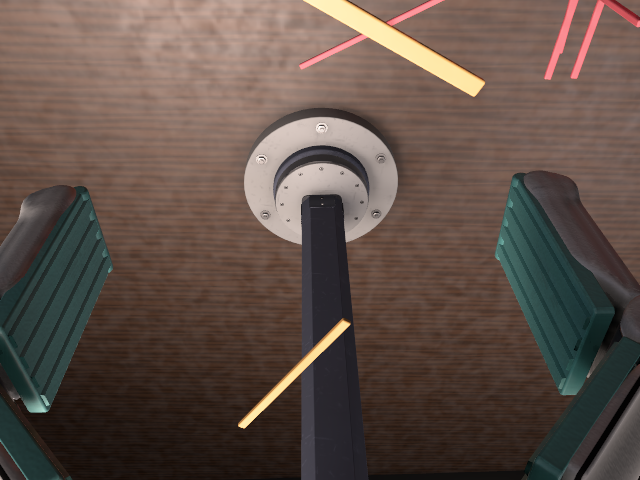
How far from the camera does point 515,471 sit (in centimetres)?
223.5

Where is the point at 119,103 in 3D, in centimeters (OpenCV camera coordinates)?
(-43.5, -29.6, 122.3)

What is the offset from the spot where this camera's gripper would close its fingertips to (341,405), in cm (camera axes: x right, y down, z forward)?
(3.6, 24.7, 68.8)

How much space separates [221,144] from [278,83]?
0.656ft

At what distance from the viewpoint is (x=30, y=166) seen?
4.316ft

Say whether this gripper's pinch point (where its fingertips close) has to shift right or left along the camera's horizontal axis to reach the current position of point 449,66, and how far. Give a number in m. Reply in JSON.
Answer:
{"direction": "right", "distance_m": 0.097}

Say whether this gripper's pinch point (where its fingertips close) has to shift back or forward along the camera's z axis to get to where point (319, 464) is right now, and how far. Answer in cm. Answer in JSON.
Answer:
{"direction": "forward", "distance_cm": 61.7}

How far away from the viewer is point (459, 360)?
1.80 metres

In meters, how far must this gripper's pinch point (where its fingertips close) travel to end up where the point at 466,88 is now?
0.32

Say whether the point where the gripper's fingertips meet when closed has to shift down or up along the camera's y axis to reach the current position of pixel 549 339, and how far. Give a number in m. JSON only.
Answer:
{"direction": "down", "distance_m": 0.025}

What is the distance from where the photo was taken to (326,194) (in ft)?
4.10

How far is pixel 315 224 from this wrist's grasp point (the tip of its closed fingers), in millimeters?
1029

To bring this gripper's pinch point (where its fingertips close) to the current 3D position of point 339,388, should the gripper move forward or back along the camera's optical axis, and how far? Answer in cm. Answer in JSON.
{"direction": "forward", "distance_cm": 71.1}

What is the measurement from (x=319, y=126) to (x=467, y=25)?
361 mm

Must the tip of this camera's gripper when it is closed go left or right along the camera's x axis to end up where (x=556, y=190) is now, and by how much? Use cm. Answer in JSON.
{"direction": "right", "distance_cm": 5.5}

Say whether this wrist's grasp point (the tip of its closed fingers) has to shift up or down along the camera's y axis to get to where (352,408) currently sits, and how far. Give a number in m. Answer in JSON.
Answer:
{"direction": "down", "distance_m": 0.252}

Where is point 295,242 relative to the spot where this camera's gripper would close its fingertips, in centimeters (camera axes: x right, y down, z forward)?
(-5.8, 1.1, 128.3)

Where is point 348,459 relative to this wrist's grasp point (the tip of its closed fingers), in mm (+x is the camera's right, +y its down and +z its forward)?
(43, 301, 622)

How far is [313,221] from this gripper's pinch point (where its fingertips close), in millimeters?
1038

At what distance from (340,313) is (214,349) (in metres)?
0.88
